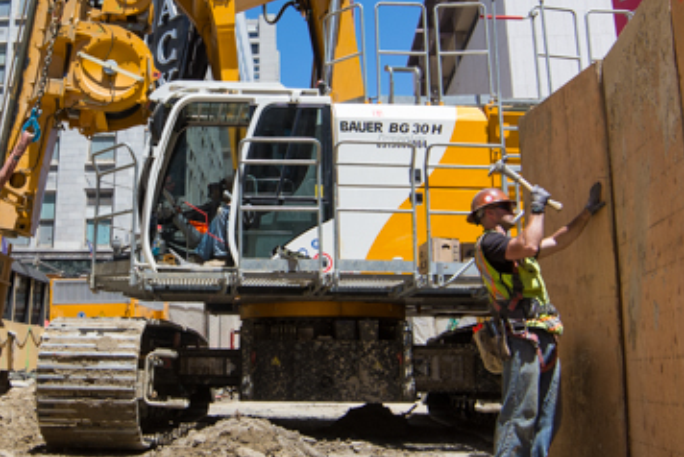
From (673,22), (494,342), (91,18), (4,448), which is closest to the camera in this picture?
(673,22)

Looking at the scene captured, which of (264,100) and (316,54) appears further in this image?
(316,54)

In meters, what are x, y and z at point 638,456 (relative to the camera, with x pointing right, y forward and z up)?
(1.45, 4.40, -1.12)

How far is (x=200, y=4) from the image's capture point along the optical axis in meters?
8.40

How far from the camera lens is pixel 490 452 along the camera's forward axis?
26.3 feet

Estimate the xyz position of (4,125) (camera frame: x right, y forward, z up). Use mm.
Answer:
(-3035, 7453, 925)

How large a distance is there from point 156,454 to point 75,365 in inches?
46.4

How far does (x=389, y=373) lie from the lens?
794 cm

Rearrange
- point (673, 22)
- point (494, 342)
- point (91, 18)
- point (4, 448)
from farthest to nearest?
point (91, 18)
point (4, 448)
point (494, 342)
point (673, 22)

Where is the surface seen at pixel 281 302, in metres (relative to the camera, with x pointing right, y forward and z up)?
(-0.57, 7.86, -0.67)

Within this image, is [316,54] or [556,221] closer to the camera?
[556,221]

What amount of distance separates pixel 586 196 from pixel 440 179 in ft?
9.55

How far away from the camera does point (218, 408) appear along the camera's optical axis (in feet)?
44.4

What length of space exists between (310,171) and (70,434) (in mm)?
2942

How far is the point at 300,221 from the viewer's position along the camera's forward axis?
7.48m

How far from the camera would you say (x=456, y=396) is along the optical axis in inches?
430

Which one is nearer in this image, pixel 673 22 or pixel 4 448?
pixel 673 22

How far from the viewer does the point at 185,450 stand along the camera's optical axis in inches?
224

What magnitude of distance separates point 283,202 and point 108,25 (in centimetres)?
237

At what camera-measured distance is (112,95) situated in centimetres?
761

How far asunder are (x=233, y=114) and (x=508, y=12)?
1846 cm

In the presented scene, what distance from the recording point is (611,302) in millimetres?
4687

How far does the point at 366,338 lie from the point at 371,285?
820 mm
